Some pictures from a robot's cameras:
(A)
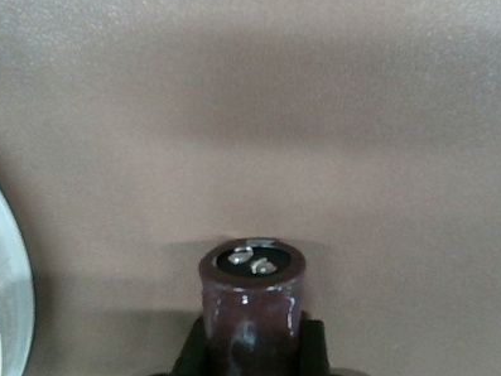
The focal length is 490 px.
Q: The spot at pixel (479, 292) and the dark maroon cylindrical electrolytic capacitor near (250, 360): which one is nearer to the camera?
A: the dark maroon cylindrical electrolytic capacitor near (250, 360)
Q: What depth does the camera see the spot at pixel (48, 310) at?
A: 15.8cm
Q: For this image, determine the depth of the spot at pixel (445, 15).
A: 13.1cm
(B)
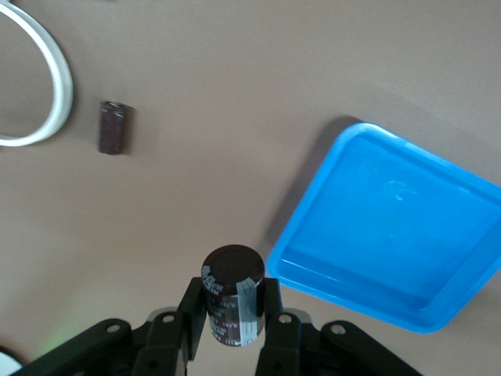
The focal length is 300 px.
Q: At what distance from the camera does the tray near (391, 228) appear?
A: 45.6cm
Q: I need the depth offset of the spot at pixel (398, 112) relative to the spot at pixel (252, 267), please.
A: 25.1cm
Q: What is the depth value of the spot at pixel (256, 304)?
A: 13.8cm
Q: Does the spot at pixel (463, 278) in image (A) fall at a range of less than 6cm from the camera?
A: no
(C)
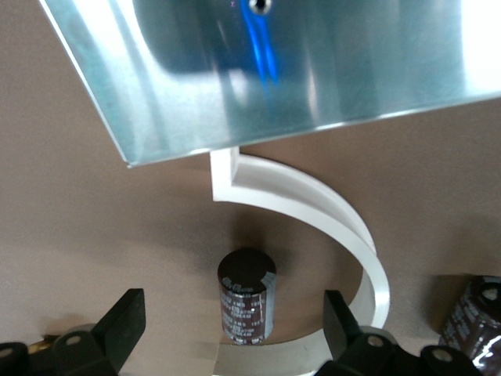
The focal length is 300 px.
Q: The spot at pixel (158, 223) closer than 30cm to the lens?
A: yes
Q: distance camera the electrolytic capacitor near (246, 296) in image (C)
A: 14.5cm
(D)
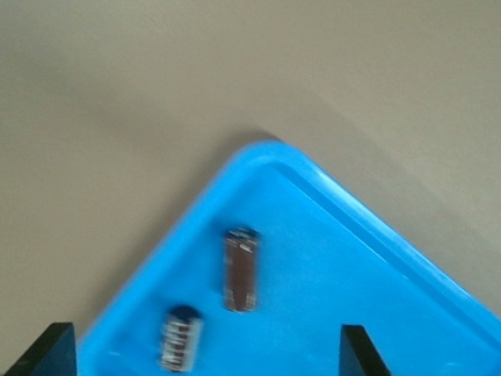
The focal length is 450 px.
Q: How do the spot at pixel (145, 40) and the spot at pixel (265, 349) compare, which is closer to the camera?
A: the spot at pixel (145, 40)
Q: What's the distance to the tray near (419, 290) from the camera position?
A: 38.5cm
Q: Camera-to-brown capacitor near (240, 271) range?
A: 34.6cm
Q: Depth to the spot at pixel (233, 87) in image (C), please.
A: 7.9cm
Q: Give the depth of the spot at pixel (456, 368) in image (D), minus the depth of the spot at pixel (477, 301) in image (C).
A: 24.7cm
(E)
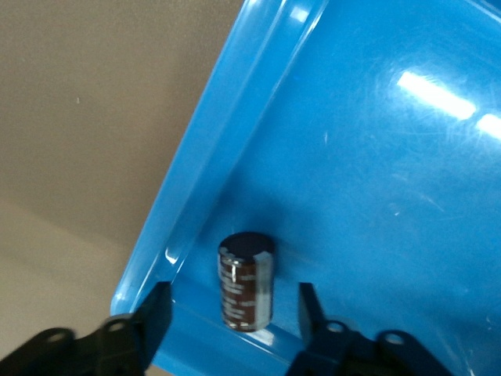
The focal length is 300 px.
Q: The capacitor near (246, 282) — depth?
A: 14.3cm
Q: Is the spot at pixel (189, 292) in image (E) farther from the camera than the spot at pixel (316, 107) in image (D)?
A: no
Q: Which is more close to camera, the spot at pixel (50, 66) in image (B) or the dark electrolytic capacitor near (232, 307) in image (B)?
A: the dark electrolytic capacitor near (232, 307) in image (B)
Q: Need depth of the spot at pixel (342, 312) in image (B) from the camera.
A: 52.4cm
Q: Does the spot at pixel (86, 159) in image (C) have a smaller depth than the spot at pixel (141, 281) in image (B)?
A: yes
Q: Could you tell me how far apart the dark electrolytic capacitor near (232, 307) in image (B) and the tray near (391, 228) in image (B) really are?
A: 39.0cm
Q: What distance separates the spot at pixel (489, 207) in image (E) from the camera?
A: 14.5cm
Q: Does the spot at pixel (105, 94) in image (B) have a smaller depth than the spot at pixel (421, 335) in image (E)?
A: no
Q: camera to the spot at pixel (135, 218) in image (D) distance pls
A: 36.5cm
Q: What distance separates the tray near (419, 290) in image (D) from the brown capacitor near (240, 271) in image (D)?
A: 15.7cm
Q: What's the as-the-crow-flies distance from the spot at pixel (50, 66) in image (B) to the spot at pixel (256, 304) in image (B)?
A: 36.1cm
